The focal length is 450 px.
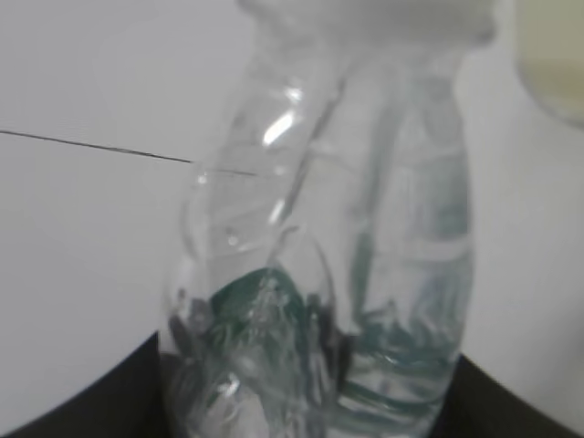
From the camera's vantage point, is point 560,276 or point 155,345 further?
point 560,276

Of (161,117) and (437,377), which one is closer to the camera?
(437,377)

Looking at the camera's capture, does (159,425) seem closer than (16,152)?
Yes

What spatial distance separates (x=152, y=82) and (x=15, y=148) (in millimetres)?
79

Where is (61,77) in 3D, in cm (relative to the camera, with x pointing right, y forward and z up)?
(-12.8, 24.8, 7.1)

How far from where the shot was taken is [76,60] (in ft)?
0.82

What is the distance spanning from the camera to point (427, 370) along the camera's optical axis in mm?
89

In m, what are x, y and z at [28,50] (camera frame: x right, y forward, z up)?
(-0.146, 0.248, 0.086)

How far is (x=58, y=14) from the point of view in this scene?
10.09 inches

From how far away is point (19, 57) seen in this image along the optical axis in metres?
0.25

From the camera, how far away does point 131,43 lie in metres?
0.26

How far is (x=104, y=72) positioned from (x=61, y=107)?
0.099 feet

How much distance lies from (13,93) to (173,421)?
226mm

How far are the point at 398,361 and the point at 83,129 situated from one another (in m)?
0.21

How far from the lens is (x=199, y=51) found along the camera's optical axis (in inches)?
10.53

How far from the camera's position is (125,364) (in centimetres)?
8.5

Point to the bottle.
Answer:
[329,274]

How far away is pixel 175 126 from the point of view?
25.7 cm
